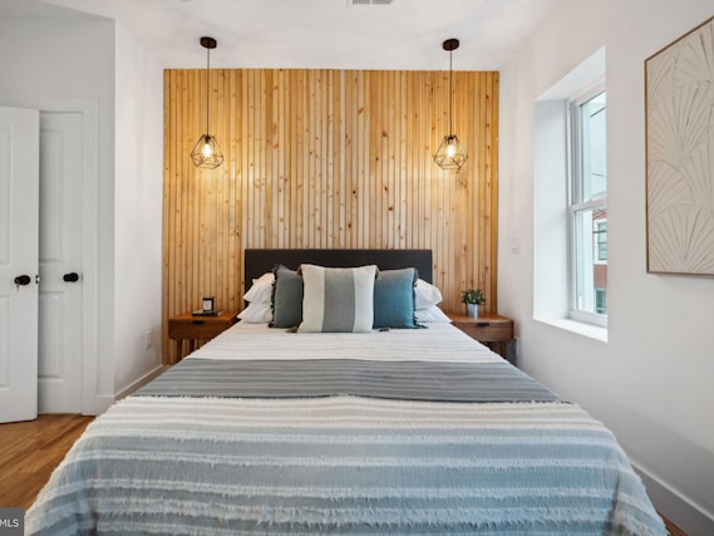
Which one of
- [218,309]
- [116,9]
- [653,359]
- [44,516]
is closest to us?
[44,516]

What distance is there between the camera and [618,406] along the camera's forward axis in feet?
6.63

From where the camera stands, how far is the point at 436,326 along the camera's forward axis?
259 centimetres

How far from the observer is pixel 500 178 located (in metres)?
3.34

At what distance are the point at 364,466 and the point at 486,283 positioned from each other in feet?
8.67

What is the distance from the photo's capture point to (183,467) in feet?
3.33

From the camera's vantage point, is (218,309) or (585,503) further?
(218,309)

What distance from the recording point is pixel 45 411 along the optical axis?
255 cm

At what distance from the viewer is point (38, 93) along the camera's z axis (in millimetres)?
2531

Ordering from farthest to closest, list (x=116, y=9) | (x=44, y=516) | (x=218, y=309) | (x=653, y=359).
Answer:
(x=218, y=309)
(x=116, y=9)
(x=653, y=359)
(x=44, y=516)

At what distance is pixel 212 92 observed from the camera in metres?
3.23

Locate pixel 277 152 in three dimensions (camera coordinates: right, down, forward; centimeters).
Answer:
(-69, -99, 325)

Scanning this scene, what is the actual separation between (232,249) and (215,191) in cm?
52

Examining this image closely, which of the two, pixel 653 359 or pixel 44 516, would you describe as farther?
pixel 653 359

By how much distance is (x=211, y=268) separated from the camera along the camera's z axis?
127 inches

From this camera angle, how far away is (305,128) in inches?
128

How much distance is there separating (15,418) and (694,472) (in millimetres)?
3704

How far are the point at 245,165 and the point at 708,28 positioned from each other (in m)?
2.87

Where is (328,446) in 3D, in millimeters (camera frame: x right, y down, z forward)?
(-81, 489, 1043)

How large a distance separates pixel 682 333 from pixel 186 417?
1.96 metres

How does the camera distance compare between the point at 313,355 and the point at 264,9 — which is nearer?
the point at 313,355

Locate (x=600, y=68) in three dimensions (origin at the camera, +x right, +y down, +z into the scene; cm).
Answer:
(145, -119, 235)

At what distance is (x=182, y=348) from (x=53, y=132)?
1.85 meters
